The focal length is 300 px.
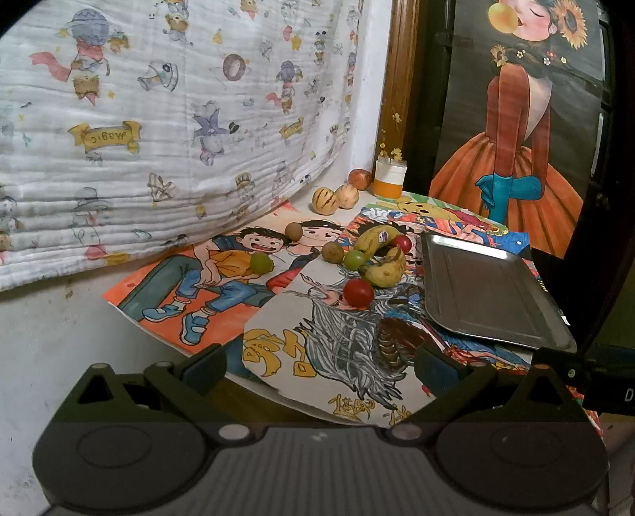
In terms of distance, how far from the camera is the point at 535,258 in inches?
34.82

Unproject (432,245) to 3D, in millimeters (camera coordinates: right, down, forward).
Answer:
(199, -51, 489)

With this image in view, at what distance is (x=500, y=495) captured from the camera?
0.109 ft

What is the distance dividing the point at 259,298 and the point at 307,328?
0.209 ft

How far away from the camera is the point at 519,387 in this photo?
68 mm

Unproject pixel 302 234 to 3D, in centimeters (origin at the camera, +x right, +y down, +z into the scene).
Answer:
(-2.6, -6.0, 43.4)

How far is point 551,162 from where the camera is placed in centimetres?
72.3

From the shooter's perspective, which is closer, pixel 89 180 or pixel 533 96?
pixel 89 180

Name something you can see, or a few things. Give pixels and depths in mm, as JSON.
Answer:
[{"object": "painted poster", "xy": [516, 139], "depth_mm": 754}, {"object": "empty metal tray", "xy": [484, 290], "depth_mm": 366}, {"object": "red tomato", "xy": [358, 293], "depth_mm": 292}, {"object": "patterned cloth", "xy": [159, 119], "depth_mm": 219}]

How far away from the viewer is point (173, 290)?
0.898 feet

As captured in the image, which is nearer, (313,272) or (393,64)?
(313,272)

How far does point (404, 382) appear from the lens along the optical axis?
20.2cm

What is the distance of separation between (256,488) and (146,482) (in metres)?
0.021

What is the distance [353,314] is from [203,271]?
0.172 m

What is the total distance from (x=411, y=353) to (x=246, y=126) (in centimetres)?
32.1

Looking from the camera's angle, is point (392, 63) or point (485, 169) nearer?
point (392, 63)

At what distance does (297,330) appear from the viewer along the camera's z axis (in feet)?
0.815

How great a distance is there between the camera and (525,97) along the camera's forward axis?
2.199 ft
